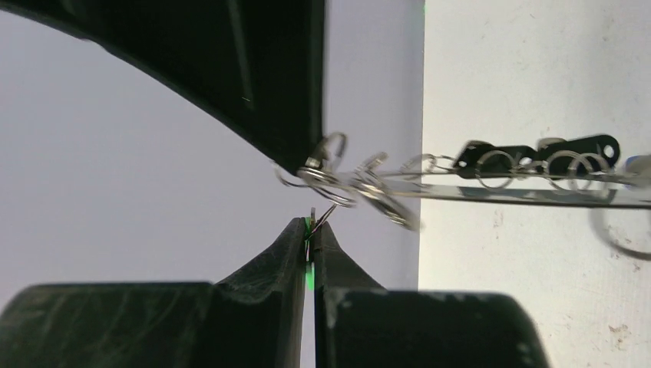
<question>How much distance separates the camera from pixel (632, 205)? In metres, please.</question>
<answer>0.250</answer>
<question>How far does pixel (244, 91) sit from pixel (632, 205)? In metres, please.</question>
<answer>0.301</answer>
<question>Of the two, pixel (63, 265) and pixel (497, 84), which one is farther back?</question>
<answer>pixel (63, 265)</answer>
